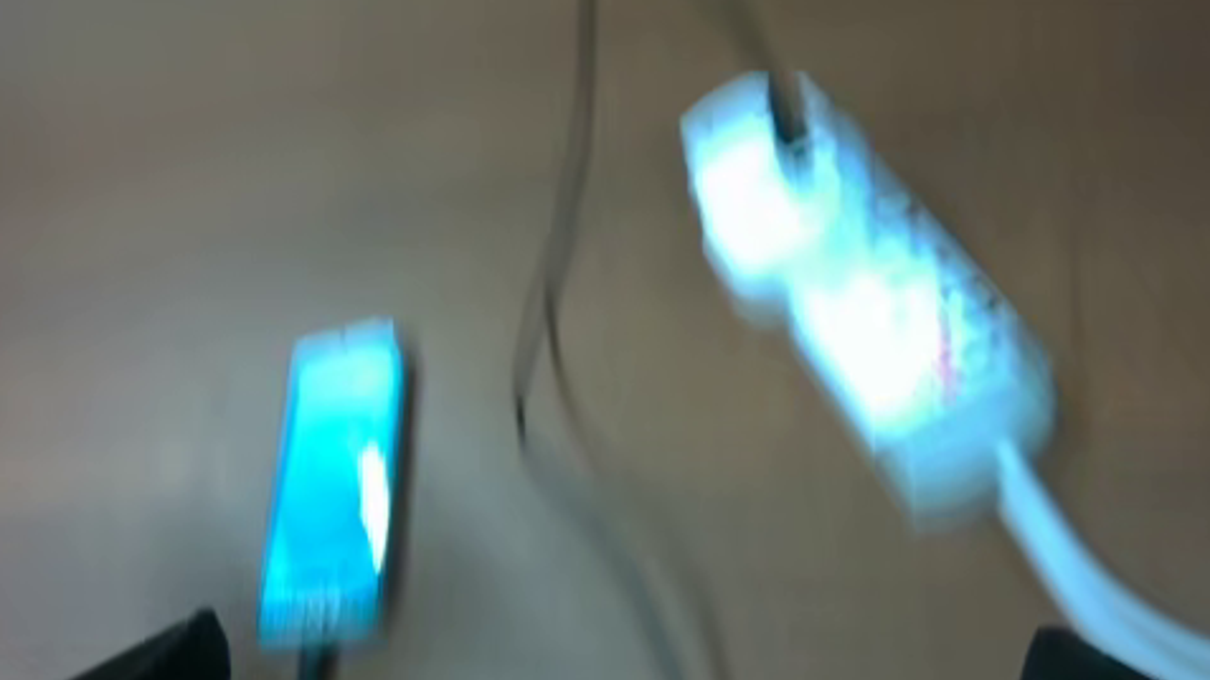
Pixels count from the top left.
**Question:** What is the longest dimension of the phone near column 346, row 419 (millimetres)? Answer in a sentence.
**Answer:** I make the phone near column 346, row 419 about 171 millimetres.

